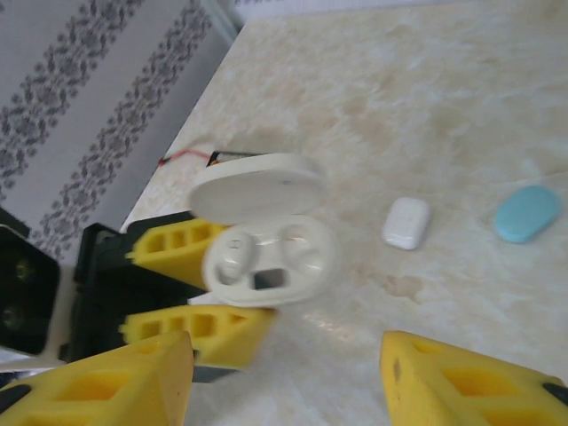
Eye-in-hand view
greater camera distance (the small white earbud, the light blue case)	the light blue case
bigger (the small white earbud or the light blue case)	the light blue case
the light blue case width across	42mm
